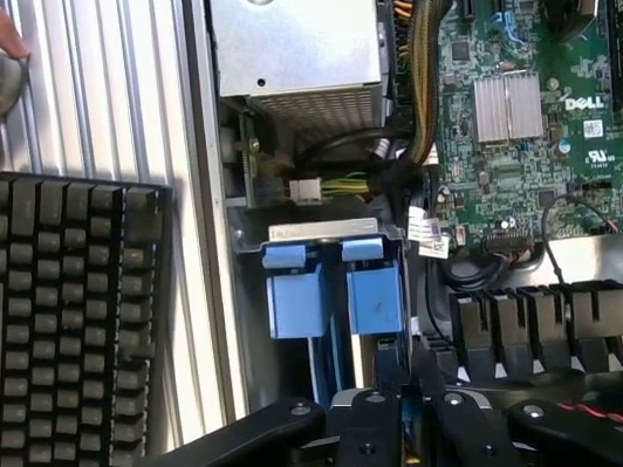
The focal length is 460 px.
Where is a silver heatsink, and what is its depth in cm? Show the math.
Location: (506, 98)
Edges: (504, 74), (509, 140)
Size in pixels = sqrt((509 - 504)^2 + (140 - 74)^2) = 66 px
Actual size ≈ 4.5 cm
Distance = focal length * actual size / size in pixels = 460 * 4.5 / 66 = 31.4 cm
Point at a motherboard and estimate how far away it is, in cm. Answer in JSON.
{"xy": [602, 108], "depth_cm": 31.9}
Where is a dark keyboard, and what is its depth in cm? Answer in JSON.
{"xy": [82, 245], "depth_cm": 31.8}
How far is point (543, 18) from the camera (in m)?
0.317
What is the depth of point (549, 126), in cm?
32.0
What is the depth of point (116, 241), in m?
0.324
